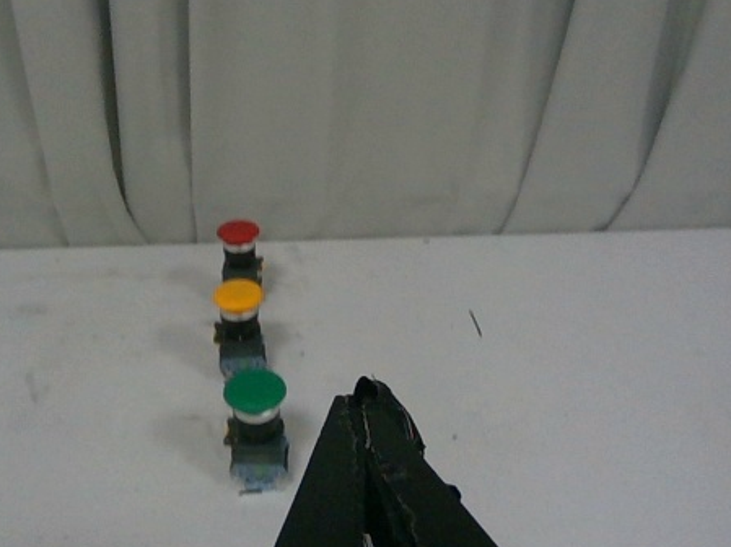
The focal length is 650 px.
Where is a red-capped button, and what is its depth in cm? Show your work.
Pixel: (236, 231)
Endpoints: (217, 232), (258, 232)
Span in pixels = 258 - 217 = 41 px
True span ≈ 3.6 cm
Distance from the camera = focal length · true span / span in pixels = 650 · 3.6 / 41 = 57.1 cm
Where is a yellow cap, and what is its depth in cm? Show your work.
Pixel: (236, 297)
Endpoints: (214, 296), (262, 296)
Span in pixels = 262 - 214 = 48 px
True span ≈ 3.6 cm
Distance from the camera = focal length · true span / span in pixels = 650 · 3.6 / 48 = 48.8 cm
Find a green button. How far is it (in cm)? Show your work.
Pixel: (254, 393)
Endpoints: (223, 392), (285, 392)
Span in pixels = 285 - 223 = 62 px
True span ≈ 3.7 cm
Distance from the camera = focal length · true span / span in pixels = 650 · 3.7 / 62 = 38.8 cm
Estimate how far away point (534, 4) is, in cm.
56.0
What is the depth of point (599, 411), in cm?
47.6
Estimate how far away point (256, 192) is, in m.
0.666
